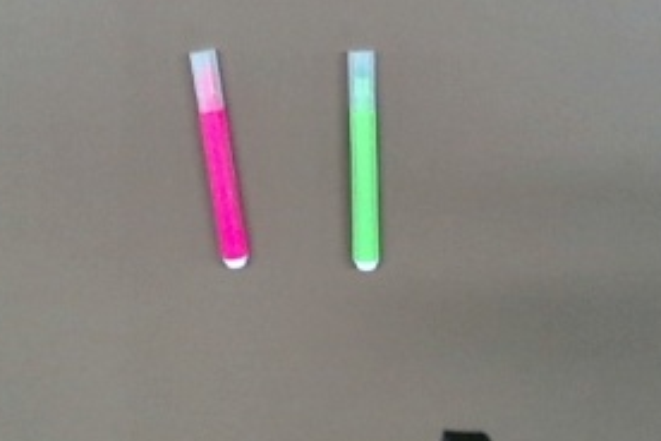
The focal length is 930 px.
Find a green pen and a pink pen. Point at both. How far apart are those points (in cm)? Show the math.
Green pen: pixel (362, 58), depth ≈ 54.5 cm
Pink pen: pixel (202, 63), depth ≈ 54.9 cm
Gap across the image ≈ 9.4 cm
Depth gap = 54.9 - 54.5 = 0.4 cm
Distance = √(gap across the image² + depth gap²) = √(9.4² + 0.4²) = 9.4 cm
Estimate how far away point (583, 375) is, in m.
0.575
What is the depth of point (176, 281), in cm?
57.2
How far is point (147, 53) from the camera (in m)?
0.552
